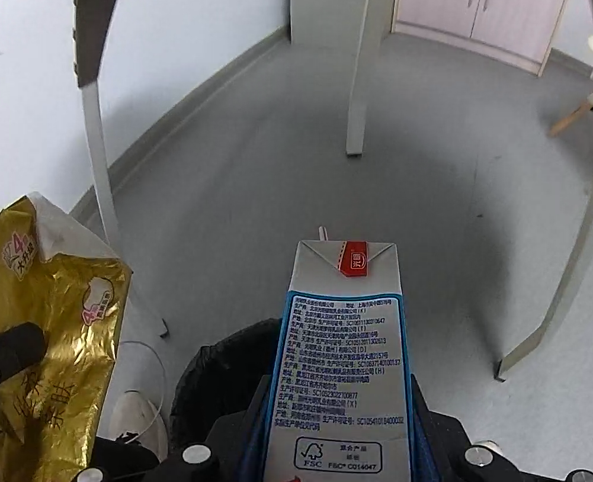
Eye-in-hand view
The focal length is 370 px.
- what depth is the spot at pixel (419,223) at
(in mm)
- 794 mm
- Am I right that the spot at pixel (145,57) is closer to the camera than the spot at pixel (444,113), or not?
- yes
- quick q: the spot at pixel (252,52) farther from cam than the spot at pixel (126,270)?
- yes
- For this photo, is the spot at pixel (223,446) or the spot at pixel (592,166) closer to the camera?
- the spot at pixel (223,446)
